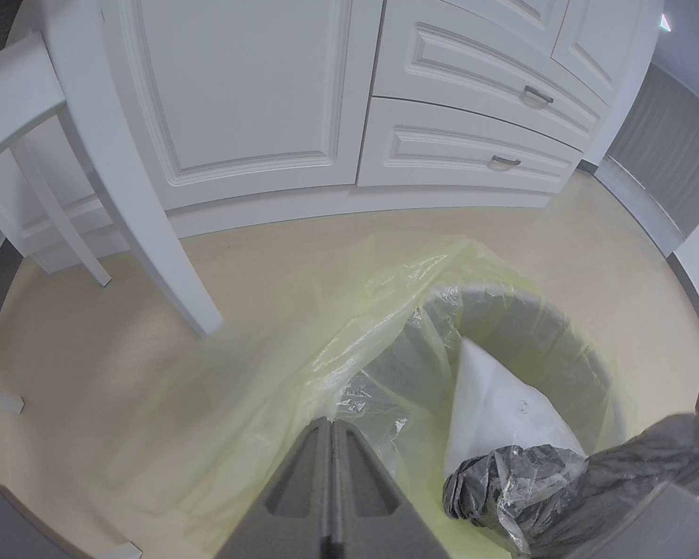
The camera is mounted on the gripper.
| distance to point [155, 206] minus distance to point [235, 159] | -257 millimetres |
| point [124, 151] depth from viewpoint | 84 millimetres |
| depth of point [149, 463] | 202 millimetres |
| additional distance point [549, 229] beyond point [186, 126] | 414 millimetres |
